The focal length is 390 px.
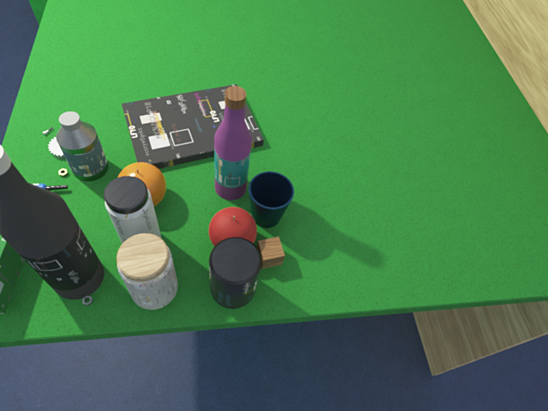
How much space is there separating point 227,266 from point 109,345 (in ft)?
3.55

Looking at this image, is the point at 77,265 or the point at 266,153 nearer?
the point at 77,265

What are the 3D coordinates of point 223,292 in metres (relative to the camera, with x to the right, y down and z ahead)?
(-0.072, 0.124, 0.566)

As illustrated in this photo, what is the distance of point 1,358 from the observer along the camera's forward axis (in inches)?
52.66

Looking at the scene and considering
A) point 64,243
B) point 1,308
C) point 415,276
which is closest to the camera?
point 64,243

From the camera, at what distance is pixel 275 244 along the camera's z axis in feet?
2.15

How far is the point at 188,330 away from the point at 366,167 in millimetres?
471

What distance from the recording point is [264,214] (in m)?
0.66

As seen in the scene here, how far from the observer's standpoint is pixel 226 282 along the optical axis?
1.757 ft

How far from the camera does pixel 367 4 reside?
115.3cm

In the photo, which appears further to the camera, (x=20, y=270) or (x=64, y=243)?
(x=20, y=270)

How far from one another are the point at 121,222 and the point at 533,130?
0.94m

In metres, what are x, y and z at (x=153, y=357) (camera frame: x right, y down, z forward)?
(-0.428, 0.537, 1.398)

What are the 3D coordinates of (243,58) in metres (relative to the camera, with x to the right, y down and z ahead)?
(-0.074, -0.355, 0.955)

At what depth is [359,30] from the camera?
1.08m

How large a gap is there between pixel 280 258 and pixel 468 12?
1.04m

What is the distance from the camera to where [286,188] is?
2.237 ft

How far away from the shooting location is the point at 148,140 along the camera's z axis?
2.502 ft

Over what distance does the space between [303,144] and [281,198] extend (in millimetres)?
176

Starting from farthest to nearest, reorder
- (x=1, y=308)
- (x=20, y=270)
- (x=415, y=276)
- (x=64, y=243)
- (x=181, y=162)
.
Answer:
(x=181, y=162) → (x=415, y=276) → (x=20, y=270) → (x=1, y=308) → (x=64, y=243)

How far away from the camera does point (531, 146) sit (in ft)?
2.99

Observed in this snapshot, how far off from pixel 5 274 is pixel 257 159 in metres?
0.46
